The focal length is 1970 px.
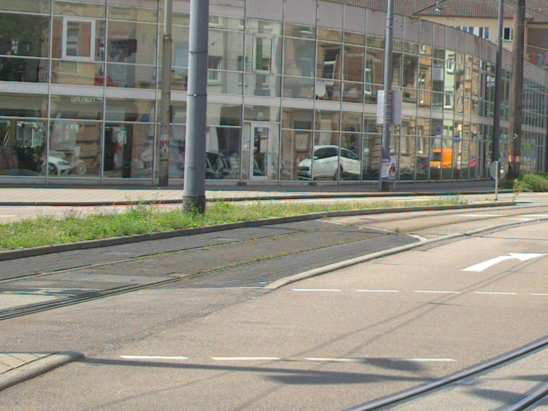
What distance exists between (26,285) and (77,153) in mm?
49396

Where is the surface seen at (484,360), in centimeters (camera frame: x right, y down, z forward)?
(152, 111, 1420)

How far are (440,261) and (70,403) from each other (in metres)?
13.9

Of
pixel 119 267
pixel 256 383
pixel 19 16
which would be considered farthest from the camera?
pixel 19 16

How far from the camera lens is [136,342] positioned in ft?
47.3

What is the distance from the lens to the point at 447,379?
42.3 feet

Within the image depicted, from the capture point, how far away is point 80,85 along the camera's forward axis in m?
66.6

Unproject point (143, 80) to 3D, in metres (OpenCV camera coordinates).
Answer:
(-4.49, -4.28, 68.29)

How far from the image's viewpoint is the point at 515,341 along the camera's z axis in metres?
15.7

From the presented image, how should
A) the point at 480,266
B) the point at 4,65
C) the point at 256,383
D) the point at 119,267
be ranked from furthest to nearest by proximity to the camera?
1. the point at 4,65
2. the point at 480,266
3. the point at 119,267
4. the point at 256,383

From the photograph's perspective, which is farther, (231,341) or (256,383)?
(231,341)

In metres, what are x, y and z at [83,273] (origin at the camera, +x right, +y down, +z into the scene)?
(-2.01, 0.71, 21.02)

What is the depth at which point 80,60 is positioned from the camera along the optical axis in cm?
6675

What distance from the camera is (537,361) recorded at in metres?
14.2

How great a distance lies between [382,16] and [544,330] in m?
63.1

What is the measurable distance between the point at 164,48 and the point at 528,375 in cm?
5812

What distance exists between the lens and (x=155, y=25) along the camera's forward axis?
233 ft

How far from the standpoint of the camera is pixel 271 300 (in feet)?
60.5

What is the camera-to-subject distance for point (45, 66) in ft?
236

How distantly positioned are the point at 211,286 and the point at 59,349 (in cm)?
603

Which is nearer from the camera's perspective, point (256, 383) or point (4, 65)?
point (256, 383)

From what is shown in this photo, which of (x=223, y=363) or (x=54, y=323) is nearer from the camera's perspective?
(x=223, y=363)

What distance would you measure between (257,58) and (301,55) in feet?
9.79
